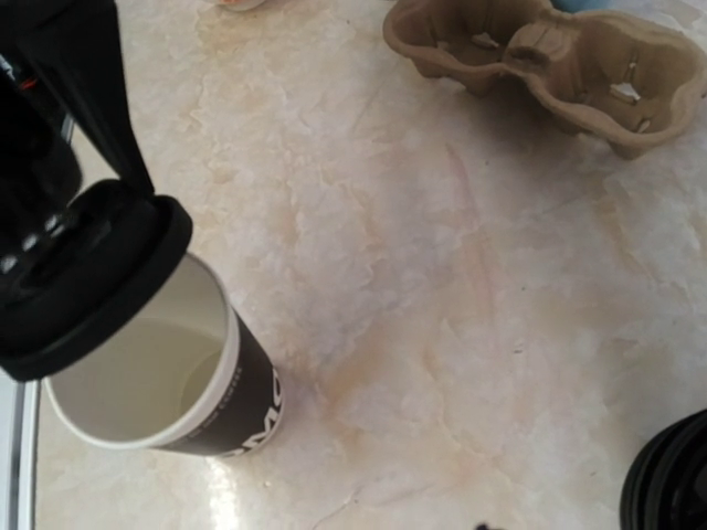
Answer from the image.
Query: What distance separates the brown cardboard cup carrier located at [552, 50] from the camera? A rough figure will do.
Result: Roughly 328 mm.
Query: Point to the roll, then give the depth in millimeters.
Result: No roll in view, so I can't say.
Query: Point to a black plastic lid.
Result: [94, 282]
